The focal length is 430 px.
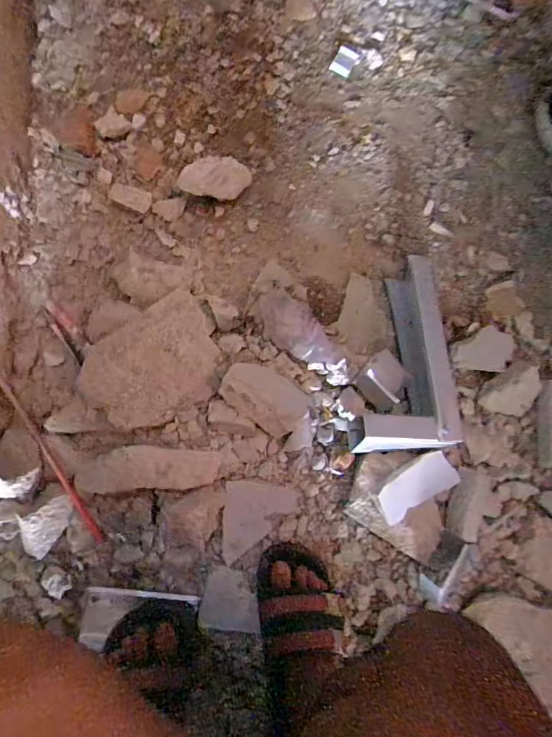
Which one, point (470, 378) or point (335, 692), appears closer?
point (335, 692)

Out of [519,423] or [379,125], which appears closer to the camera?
[519,423]

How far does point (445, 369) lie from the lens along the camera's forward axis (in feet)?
2.026

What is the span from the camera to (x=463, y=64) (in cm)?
76.4

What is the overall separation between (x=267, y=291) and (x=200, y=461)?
0.267 metres

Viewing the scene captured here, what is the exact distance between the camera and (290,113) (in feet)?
2.430

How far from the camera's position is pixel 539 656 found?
581 mm

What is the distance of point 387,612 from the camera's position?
0.599m

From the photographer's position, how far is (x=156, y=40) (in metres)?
0.718

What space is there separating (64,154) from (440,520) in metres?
0.803

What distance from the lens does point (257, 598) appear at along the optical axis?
59.1cm

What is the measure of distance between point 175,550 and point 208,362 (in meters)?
0.266

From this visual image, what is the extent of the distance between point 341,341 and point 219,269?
0.749 ft

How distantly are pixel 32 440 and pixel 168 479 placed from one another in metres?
0.196

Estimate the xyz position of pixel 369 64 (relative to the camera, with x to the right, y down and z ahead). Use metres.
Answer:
(0.169, -0.550, 0.773)

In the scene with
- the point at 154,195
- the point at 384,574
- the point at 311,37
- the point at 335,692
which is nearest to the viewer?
the point at 335,692

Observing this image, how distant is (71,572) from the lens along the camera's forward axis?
576mm

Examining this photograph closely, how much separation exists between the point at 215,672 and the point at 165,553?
169 mm

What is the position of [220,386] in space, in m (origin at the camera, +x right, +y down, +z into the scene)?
(-0.078, 0.026, 0.600)

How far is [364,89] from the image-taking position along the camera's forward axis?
764mm

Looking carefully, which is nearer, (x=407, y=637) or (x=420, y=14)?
(x=407, y=637)

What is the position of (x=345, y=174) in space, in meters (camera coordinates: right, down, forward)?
(0.122, -0.337, 0.742)

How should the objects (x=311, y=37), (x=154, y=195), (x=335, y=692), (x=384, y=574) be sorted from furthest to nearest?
1. (x=311, y=37)
2. (x=154, y=195)
3. (x=384, y=574)
4. (x=335, y=692)
